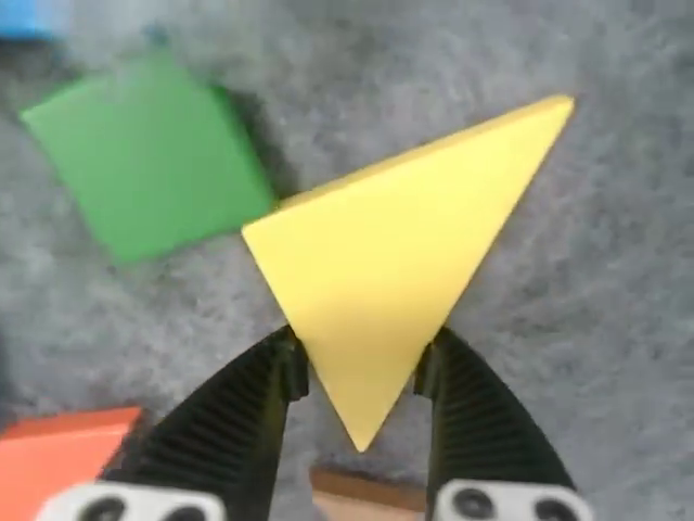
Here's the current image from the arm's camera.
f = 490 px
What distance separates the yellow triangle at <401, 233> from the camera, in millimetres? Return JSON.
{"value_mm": 103}
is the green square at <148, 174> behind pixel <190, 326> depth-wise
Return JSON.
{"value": false}
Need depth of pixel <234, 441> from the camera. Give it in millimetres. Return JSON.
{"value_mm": 88}
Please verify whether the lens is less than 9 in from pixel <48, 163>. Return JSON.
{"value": true}
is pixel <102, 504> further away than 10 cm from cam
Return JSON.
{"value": false}
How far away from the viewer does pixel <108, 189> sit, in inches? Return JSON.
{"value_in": 3.7}
